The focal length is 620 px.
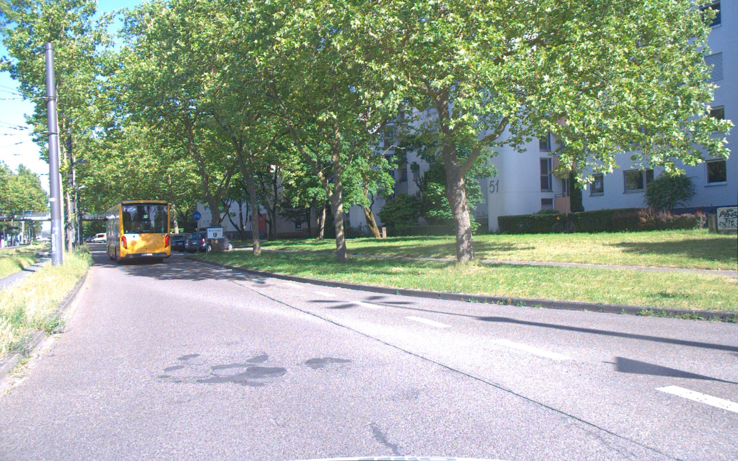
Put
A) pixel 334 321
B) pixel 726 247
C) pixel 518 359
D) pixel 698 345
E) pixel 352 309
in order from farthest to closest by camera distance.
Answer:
pixel 726 247
pixel 352 309
pixel 334 321
pixel 698 345
pixel 518 359

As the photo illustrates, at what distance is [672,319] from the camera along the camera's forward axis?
1001cm

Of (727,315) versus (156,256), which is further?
(156,256)

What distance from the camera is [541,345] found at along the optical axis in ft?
26.3

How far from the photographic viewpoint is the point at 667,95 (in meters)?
18.4

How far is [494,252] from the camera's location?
26705 mm

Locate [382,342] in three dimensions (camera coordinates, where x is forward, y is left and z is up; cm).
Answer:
(860, -10, -154)

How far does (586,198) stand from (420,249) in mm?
16712

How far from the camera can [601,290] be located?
504 inches

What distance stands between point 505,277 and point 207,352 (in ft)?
30.4

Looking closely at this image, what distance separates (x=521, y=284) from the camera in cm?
1430

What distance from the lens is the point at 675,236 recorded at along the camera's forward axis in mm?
24780

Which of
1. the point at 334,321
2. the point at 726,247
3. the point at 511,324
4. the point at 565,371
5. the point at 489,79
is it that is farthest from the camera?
the point at 726,247

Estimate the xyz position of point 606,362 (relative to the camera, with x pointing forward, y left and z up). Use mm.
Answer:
(6959, -2593, -1449)

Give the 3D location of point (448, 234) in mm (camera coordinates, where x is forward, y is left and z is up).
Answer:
(41147, -4854, -477)

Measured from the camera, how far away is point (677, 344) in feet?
26.1

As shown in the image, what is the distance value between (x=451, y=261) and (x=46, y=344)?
53.8 ft

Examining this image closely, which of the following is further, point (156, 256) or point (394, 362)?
point (156, 256)

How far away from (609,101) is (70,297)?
16477 millimetres

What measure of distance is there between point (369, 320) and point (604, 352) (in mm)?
4185

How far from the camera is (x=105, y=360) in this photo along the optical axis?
25.3ft

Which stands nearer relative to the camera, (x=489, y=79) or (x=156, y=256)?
(x=489, y=79)

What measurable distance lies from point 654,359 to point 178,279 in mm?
17349
